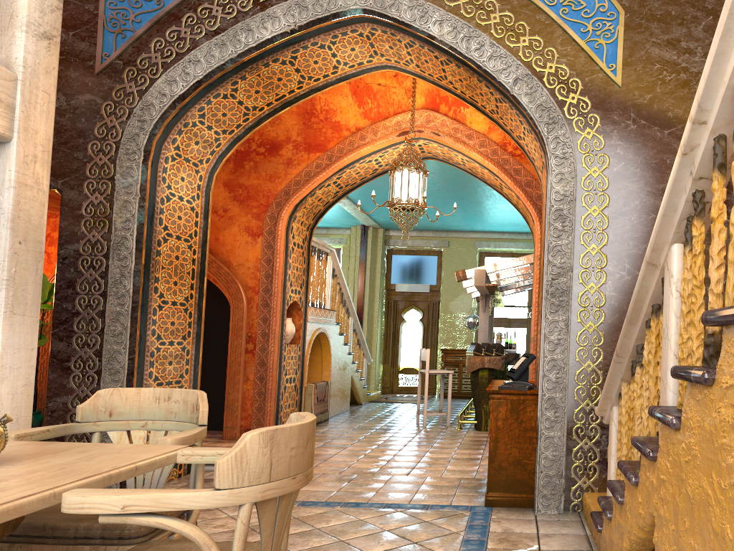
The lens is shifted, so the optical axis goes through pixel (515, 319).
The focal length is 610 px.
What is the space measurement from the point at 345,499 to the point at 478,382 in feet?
15.2

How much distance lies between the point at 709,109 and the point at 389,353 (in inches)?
587

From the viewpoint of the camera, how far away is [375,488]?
595 centimetres

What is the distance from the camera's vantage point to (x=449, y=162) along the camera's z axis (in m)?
9.68

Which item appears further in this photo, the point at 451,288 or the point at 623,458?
the point at 451,288

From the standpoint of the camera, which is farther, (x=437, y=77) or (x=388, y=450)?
(x=388, y=450)

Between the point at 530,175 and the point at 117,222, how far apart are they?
5.10m

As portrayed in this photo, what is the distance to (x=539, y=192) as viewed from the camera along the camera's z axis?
8638 millimetres

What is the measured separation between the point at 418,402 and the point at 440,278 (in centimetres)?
631

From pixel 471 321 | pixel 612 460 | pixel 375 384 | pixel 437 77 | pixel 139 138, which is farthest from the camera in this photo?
pixel 375 384

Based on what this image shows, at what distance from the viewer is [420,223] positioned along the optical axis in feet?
50.9

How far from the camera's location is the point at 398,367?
54.3 feet

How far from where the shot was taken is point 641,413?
138 inches

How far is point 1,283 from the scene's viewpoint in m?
3.28

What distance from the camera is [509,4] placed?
5507mm

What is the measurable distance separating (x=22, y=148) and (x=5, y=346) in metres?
1.09

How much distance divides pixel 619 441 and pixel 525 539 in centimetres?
113

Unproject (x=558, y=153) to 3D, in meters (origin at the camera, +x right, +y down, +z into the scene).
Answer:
(0.36, -1.45, 5.34)

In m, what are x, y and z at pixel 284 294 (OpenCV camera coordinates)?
(-3.30, -0.36, 8.78)

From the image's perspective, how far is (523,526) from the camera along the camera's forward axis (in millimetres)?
4861

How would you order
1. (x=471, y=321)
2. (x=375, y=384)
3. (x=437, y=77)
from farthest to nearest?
(x=375, y=384) > (x=471, y=321) > (x=437, y=77)

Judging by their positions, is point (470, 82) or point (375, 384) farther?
point (375, 384)

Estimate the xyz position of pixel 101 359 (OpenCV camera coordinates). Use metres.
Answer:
(-3.64, 0.36, 5.40)
